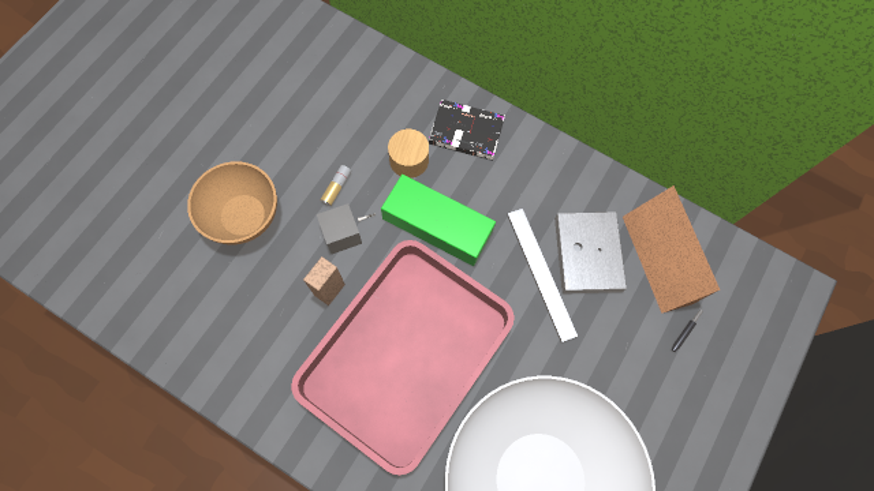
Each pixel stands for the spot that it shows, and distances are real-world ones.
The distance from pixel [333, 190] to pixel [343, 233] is 6.9 centimeters.
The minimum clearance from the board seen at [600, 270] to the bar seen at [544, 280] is 0.5 centimeters.
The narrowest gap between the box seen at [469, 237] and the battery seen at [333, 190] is 6.1 centimeters.
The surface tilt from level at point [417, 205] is 0°.
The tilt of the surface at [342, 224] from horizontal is 0°.
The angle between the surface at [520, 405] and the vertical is 51°.
